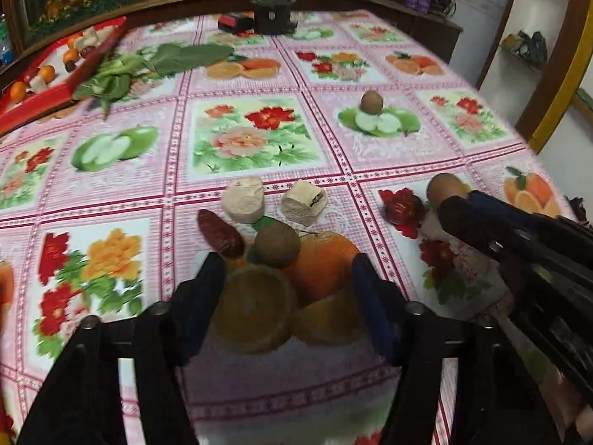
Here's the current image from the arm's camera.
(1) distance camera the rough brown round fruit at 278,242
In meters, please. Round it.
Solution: 0.12 m.
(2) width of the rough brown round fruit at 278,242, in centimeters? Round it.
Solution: Somewhere near 2 cm.
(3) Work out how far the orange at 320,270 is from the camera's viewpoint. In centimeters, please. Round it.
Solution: It's 12 cm away.
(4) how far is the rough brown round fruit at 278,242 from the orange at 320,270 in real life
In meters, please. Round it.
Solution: Around 0.03 m.
